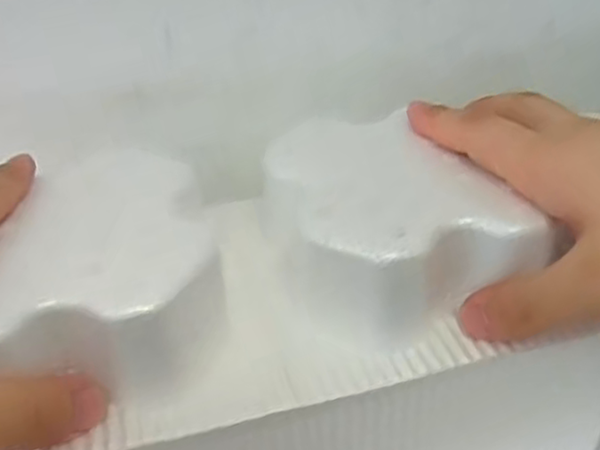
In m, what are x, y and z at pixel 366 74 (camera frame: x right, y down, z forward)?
(0.036, -0.081, 0.369)

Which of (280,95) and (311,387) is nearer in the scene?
(311,387)

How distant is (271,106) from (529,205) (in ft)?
0.503

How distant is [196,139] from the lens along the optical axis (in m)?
0.365

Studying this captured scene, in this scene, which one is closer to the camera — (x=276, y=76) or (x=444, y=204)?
(x=444, y=204)

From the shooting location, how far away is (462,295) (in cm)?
28.0

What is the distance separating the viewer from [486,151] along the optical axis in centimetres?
28.9

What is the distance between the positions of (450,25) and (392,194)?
0.463ft

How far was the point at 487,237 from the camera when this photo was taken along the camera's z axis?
0.270 m

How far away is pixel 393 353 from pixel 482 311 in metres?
0.039

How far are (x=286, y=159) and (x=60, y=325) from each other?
0.125 m

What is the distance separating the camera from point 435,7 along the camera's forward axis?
0.368 meters

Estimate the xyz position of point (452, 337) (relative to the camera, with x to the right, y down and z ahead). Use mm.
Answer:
(63, 46, 284)

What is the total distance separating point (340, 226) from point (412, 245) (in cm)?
2.9

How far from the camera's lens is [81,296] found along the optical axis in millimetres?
237

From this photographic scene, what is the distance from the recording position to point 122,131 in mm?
357

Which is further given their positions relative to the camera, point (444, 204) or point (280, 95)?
point (280, 95)

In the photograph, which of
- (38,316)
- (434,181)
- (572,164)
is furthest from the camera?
(434,181)

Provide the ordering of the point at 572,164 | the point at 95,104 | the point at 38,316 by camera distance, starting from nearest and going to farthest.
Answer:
the point at 38,316 < the point at 572,164 < the point at 95,104

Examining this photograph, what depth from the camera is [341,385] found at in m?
0.265

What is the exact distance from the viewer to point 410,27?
36.4 cm

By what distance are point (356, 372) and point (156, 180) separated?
0.387 feet

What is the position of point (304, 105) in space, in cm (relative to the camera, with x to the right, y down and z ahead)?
(0.2, -6.4, 36.9)
